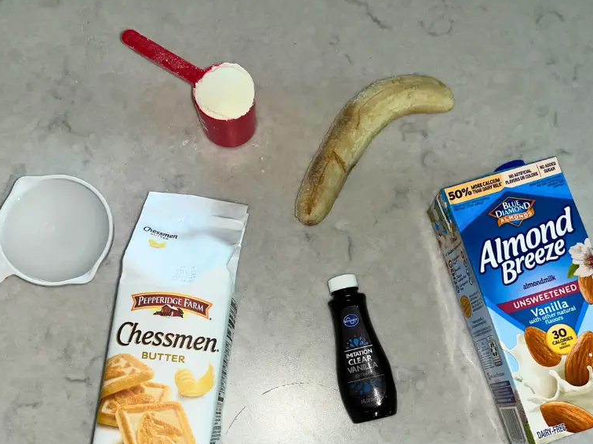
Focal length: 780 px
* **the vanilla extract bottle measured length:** 4.4in.
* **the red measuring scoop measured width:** 1.7in.
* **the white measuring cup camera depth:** 23.6in.
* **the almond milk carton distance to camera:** 21.7in.
